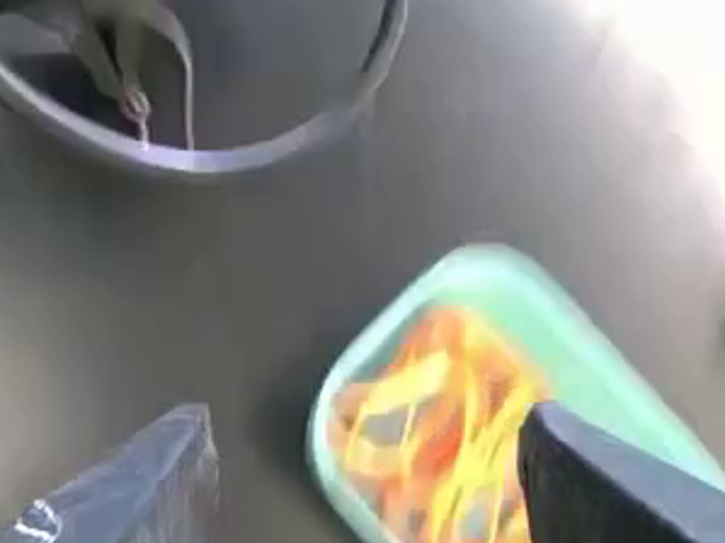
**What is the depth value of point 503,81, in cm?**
Maybe 38.5 cm.

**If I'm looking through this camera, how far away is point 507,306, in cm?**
Roughly 30.4 cm.

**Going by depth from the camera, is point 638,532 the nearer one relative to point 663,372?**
yes

